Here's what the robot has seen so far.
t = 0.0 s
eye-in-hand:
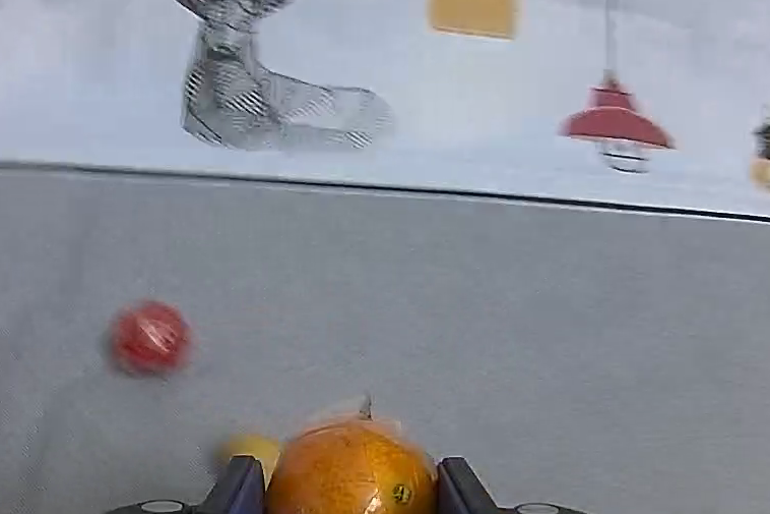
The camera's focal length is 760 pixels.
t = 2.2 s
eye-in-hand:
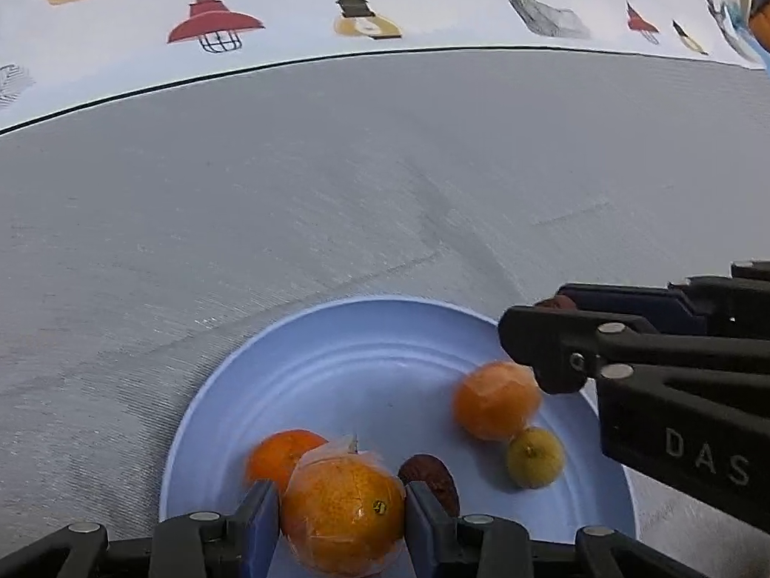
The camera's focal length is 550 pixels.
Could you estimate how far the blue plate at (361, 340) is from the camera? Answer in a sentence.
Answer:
The estimated depth of the blue plate at (361, 340) from the camera is 25.0 cm.
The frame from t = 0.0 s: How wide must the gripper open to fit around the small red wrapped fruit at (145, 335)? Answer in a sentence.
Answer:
The small red wrapped fruit at (145, 335) measures 3.5 cm across.
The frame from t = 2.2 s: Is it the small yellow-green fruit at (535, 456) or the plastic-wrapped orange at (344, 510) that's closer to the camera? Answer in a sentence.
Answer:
Looking at the small yellow-green fruit at (535, 456) and the plastic-wrapped orange at (344, 510), what sits nearer the lens is the plastic-wrapped orange.
